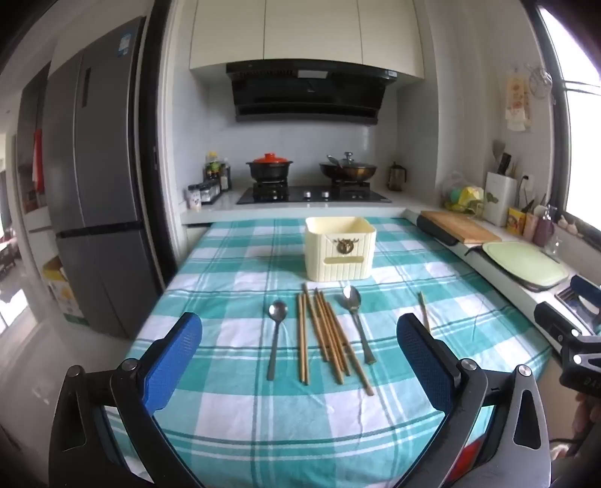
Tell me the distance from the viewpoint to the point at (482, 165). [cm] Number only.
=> 84.4
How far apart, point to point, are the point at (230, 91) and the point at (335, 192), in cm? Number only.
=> 94.6
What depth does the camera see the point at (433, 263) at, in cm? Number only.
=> 62.8
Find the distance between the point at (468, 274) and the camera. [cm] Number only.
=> 55.1
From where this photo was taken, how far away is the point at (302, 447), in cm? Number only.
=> 20.4
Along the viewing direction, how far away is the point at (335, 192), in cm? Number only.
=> 123.5
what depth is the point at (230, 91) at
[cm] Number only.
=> 119.3
